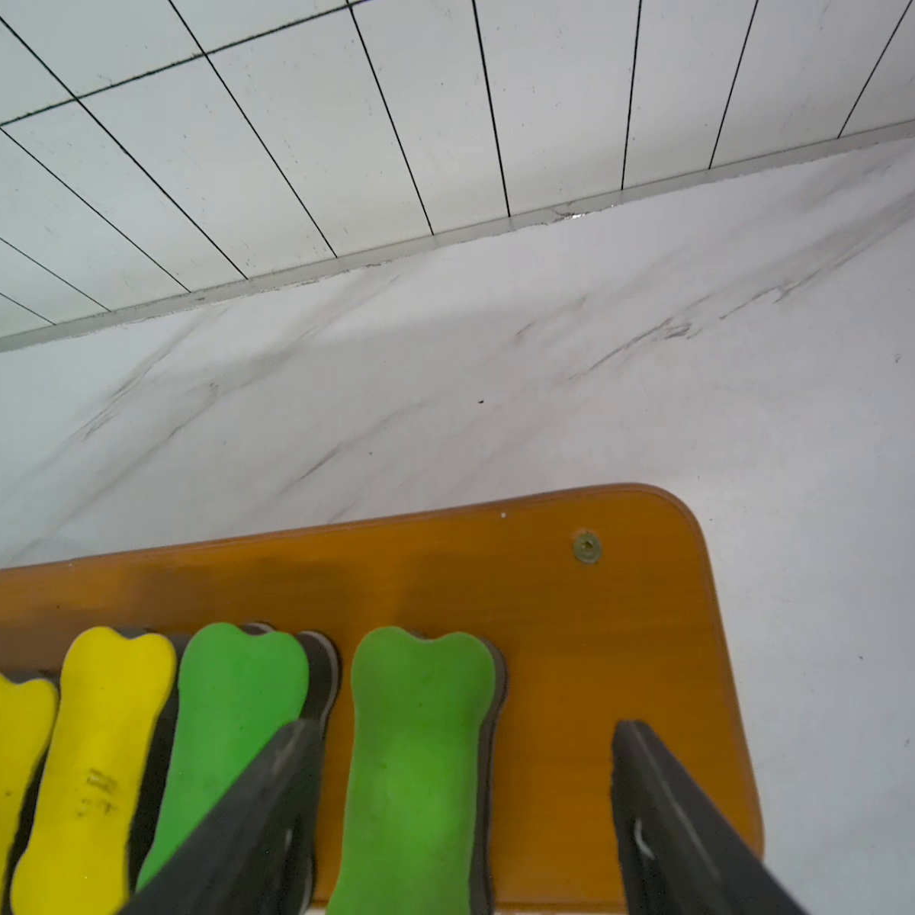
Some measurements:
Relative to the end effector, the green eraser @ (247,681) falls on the left.
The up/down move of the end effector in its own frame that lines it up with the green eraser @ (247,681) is 2.3 cm down.
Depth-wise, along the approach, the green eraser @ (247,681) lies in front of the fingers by 3.5 cm.
